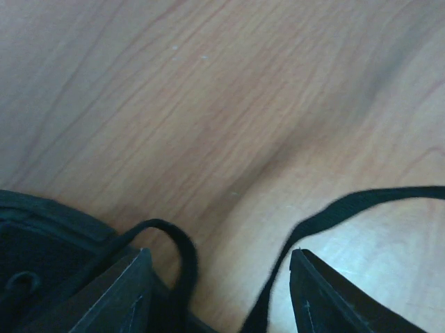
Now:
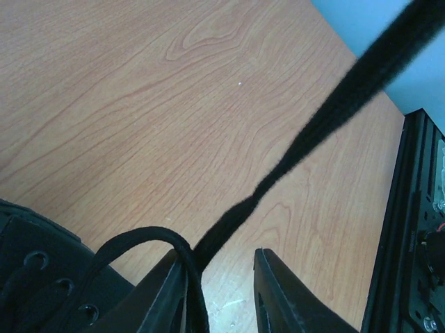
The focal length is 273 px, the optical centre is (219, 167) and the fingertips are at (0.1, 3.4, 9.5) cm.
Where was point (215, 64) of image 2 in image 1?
out of view
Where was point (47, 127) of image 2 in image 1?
[67, 91]
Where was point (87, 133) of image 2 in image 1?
[114, 87]
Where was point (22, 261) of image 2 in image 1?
[5, 286]
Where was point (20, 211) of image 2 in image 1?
[16, 213]
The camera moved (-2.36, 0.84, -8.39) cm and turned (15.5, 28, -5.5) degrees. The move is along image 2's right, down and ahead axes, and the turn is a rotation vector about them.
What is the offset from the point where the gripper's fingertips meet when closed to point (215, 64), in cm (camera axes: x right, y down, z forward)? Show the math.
Match in image 1: out of view, so can't triangulate
Depth by eye: about 28.3 cm
Right of the camera = (x - centre x) * depth / focal length = (215 - 219) * 28.3 / 273 = -0.4 cm
Down from the camera = (y - centre y) * depth / focal length = (64 - 167) * 28.3 / 273 = -10.7 cm
Offset = (right, down, depth) - fingertips = (-0.4, -10.7, 28.3) - (0.1, 3.4, 9.5) = (-0.5, -14.1, 18.8) cm
Would the fingertips close on that exact spot? no
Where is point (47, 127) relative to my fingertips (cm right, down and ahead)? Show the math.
Match in image 1: (67, 91)
Lens distortion: small
Corrected for the turn = (67, 91) rotated by (-15.5, -28, 5.5) degrees = (-168, 118)
Parallax in x = -168 - 47 = -215 px
Pixels from centre = -168 - 219 = -387 px
Depth = (focal length * move right - pixels from centre * move ahead) / parallax = (273 * (-2.36) - (-387) * (-8.39)) / (-215) = (-644.28 - 3246.93) / (-215) = -3891.21 / (-215) = 18.1 cm
Right of the camera: about -11.6 cm
Down from the camera: about -2.7 cm
Offset = (right, down, depth) - fingertips = (-11.6, -2.7, 18.1) - (0.1, 3.4, 9.5) = (-11.7, -6.1, 8.6) cm
Would the fingertips close on that exact spot? no
